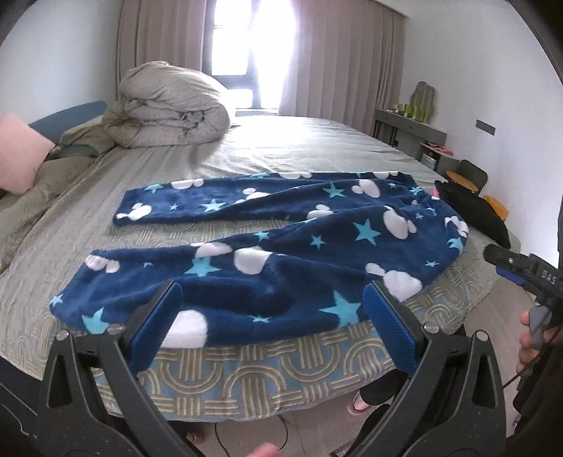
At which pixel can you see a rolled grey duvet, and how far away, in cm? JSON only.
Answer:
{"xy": [169, 109], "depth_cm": 74.7}

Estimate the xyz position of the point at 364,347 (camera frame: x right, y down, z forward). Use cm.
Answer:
(9.8, 12.9, 19.3)

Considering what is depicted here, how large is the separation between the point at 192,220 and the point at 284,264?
215 millimetres

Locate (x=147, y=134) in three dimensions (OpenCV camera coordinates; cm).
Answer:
(-56.9, -42.1, 78.8)

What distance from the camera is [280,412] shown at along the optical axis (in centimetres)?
14.2

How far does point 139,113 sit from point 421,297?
1.12 m

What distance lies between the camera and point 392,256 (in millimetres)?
304

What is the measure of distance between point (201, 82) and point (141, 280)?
894 millimetres

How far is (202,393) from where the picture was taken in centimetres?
14.6

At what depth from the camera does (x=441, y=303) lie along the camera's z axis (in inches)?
9.18

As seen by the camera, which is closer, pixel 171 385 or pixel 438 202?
pixel 171 385

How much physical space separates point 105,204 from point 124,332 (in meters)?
0.54

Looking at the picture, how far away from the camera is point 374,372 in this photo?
170mm

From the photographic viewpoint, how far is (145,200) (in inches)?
17.38

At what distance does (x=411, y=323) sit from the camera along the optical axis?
0.07 metres

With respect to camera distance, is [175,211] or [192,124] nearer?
[175,211]

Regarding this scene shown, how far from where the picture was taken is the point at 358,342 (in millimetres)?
198

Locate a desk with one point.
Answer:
[408,130]

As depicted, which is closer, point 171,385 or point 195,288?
point 171,385

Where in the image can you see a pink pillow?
[18,155]
